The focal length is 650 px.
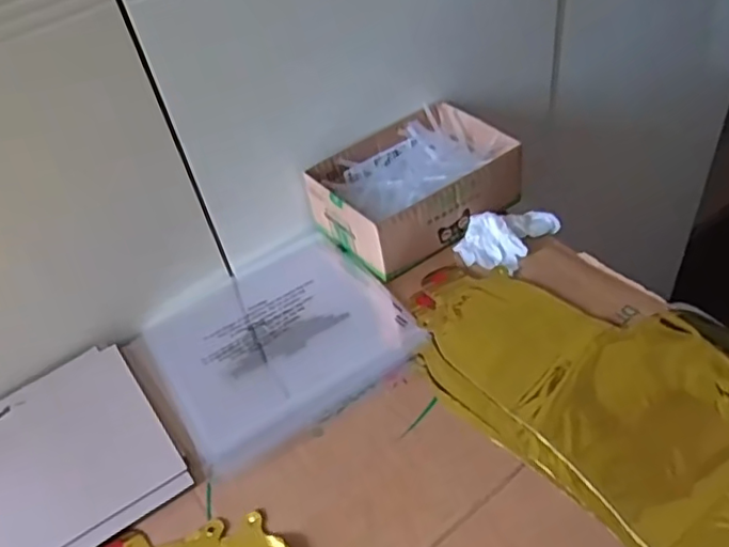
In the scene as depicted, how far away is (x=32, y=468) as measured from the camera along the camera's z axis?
518mm

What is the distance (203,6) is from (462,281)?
0.39 meters

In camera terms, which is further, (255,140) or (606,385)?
(255,140)

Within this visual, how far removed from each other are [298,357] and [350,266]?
121 millimetres

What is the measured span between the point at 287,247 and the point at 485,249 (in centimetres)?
21.2

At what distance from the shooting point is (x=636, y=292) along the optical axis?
1.852ft

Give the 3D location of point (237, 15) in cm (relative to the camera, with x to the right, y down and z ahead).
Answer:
(-13.0, -26.6, 69.3)

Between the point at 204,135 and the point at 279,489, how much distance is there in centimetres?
41.3

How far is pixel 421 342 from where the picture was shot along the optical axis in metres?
0.55

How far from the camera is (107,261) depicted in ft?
2.25

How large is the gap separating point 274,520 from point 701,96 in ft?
3.89

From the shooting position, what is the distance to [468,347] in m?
0.54

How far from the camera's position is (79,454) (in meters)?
0.52

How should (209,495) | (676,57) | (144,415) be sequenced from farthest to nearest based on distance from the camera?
(676,57) → (144,415) → (209,495)

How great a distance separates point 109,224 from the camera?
27.08 inches

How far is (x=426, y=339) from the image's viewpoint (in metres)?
0.56

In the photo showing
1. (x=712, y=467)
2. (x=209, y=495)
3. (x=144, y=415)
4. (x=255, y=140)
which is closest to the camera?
(x=712, y=467)

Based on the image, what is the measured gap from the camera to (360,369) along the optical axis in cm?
54.8

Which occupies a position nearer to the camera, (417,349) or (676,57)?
(417,349)

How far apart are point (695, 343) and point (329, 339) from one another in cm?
30.7

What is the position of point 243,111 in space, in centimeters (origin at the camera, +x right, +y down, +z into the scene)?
(-13.2, -17.7, 73.2)

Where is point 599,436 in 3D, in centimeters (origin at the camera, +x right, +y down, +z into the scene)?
(17.5, 12.1, 46.8)

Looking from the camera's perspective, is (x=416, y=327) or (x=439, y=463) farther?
(x=416, y=327)
